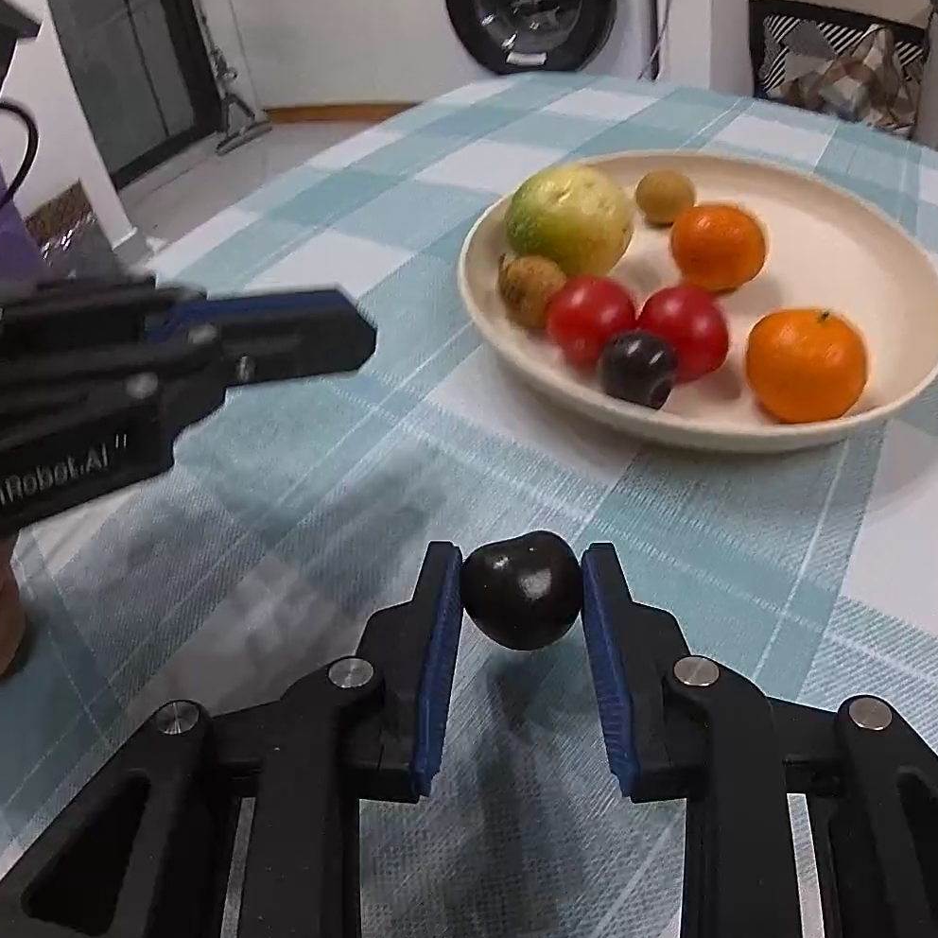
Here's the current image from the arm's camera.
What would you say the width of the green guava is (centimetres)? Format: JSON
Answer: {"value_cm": 4.8}
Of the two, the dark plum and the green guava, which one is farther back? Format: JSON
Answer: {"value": "green guava"}
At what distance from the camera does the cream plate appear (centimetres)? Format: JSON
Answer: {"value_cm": 22.0}
